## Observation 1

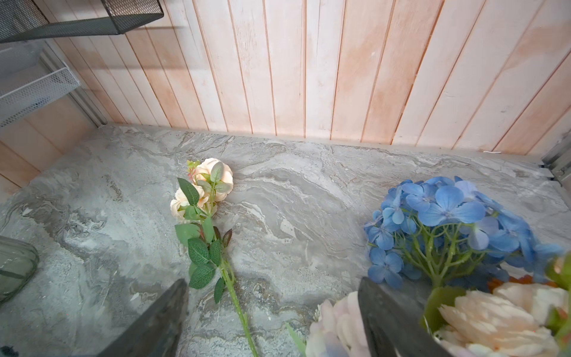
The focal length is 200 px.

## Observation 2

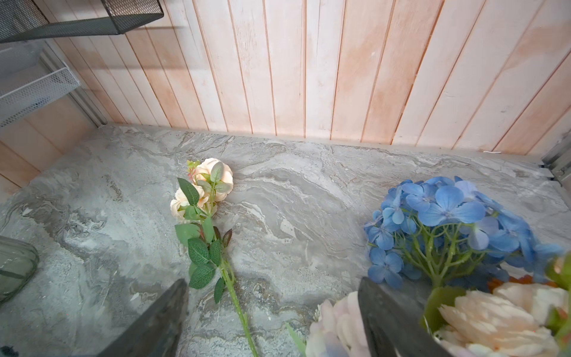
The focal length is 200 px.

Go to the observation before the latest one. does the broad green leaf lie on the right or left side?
Left.
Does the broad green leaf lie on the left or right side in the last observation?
Left.
